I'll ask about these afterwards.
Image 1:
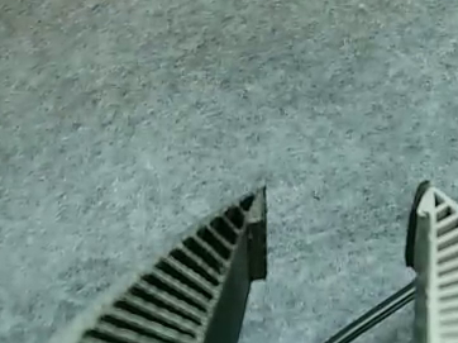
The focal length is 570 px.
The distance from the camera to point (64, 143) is 272 millimeters.
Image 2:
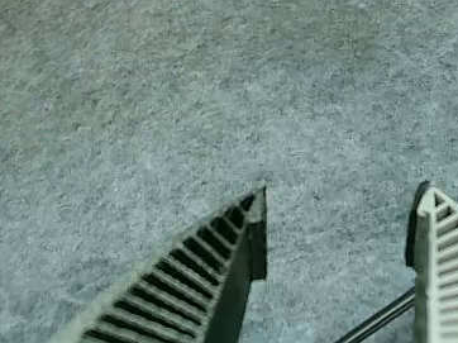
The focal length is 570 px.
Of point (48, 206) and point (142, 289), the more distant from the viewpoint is point (48, 206).
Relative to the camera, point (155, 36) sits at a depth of 297 millimeters.
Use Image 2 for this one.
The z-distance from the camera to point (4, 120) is 291 millimeters.
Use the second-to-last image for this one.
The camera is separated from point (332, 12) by 271 millimeters.
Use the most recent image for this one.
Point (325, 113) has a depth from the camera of 238 millimeters.
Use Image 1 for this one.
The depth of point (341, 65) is 251 millimeters.
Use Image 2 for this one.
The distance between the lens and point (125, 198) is 244 millimeters.
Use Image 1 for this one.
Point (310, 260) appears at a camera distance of 205 millimeters.
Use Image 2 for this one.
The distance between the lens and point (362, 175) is 217 millimeters.
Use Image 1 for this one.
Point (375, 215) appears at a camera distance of 207 millimeters.
